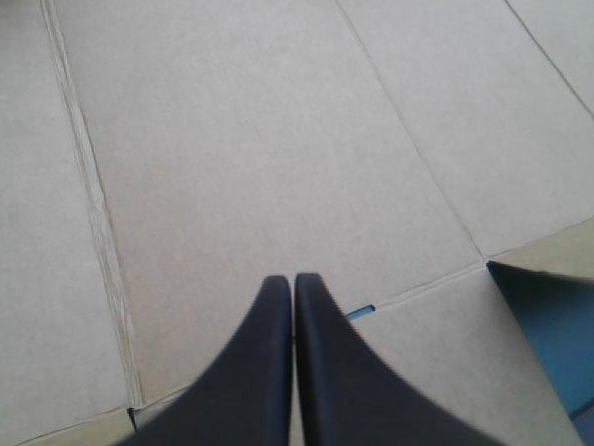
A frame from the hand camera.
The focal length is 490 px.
To reach the box at column 253, row 116, the hand has to go left.
For the fingertips to be even with the box at column 253, row 116, the arm must advance 0.189 m.
The up/down move of the end effector in its own frame that lines it up with the box at column 253, row 116 is 0.004 m up.
